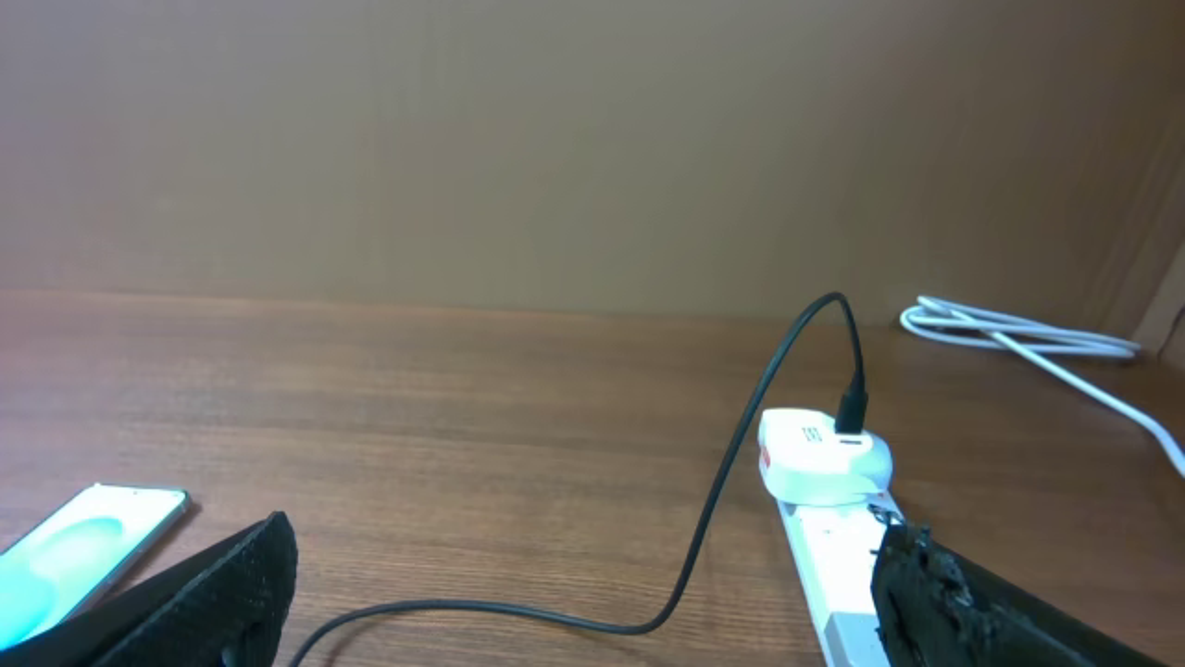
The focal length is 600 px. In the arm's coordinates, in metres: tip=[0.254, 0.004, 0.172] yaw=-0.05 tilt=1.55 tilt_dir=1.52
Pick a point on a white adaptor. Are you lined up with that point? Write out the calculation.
White adaptor: pixel (824, 465)
Where the gripper would land if lowered vertically: below the image
Offset right in the image: about 0.134 m
Offset up in the image: about 0.196 m
Image right, in the arm's axes = (cos(yaw), sin(yaw)) = (cos(-0.05), sin(-0.05)) = (0.999, -0.050)
Image up, in the arm's axes = (-sin(yaw), cos(yaw)) = (0.050, 0.999)
Move = offset right * image right + offset up * image up = 0.134 * (0.999, -0.050) + 0.196 * (0.050, 0.999) = (0.144, 0.189) m
Goal = tip + move = (0.254, 0.004) + (0.144, 0.189) = (0.398, 0.193) m
Length of the move = sqrt(0.144^2 + 0.189^2) = 0.238 m
Lined up (within 0.02 m)? 0.238 >= 0.02, so no
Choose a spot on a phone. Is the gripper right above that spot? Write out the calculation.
Phone: pixel (67, 562)
Where the gripper would land if lowered vertically: below the image
Offset right in the image: about -0.266 m
Offset up in the image: about 0.156 m
Image right, in the arm's axes = (cos(yaw), sin(yaw)) = (cos(-0.05), sin(-0.05)) = (0.999, -0.050)
Image up, in the arm's axes = (-sin(yaw), cos(yaw)) = (0.050, 0.999)
Move = offset right * image right + offset up * image up = -0.266 * (0.999, -0.050) + 0.156 * (0.050, 0.999) = (-0.258, 0.169) m
Goal = tip + move = (0.254, 0.004) + (-0.258, 0.169) = (-0.004, 0.173) m
Length of the move = sqrt((-0.258)^2 + 0.169^2) = 0.308 m
Lined up (within 0.02 m)? 0.308 >= 0.02, so no
